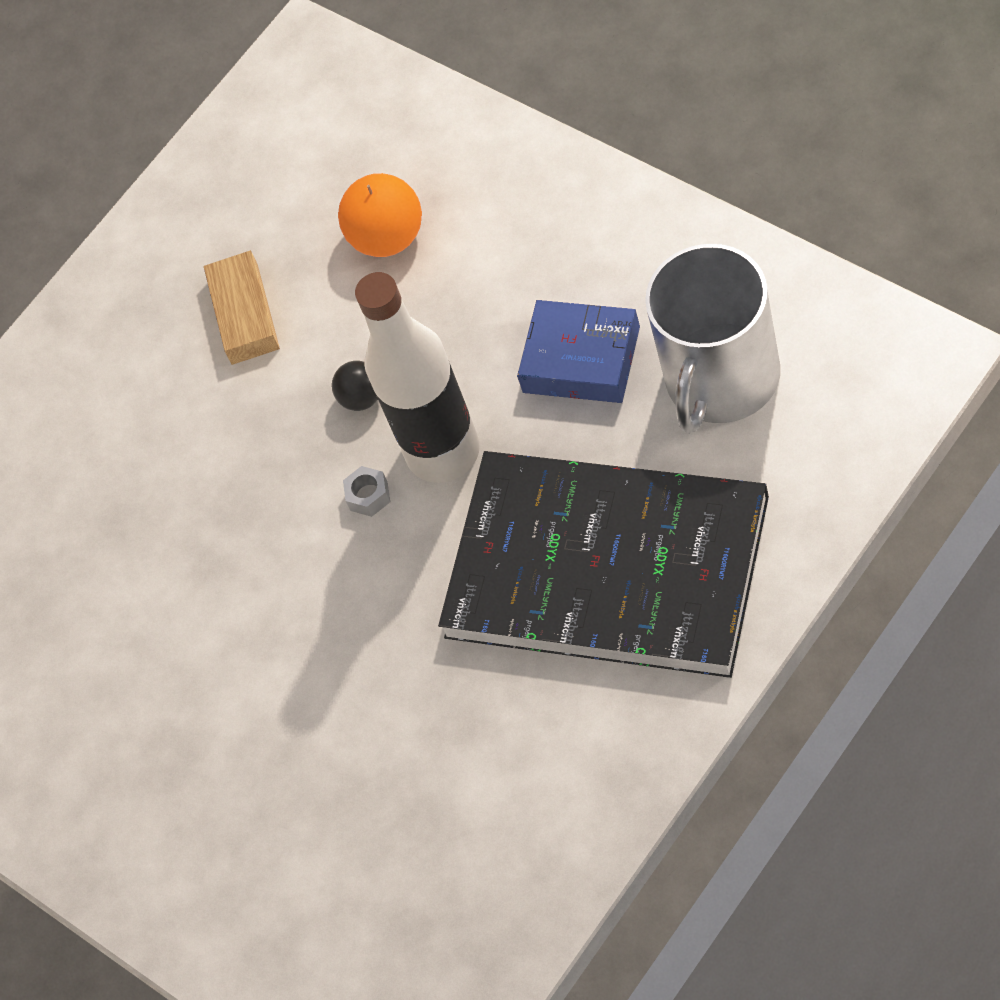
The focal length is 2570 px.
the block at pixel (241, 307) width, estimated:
4 centimetres
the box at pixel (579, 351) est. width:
8 centimetres
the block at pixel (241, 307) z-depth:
209 centimetres
